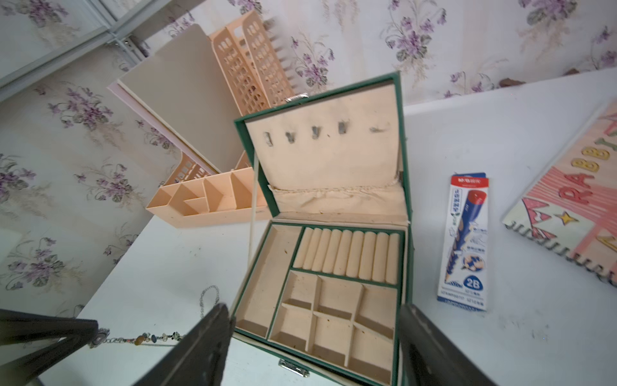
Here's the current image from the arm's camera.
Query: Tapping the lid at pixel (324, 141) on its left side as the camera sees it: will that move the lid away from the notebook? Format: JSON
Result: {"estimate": "no"}
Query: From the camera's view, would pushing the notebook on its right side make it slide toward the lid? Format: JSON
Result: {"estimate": "yes"}
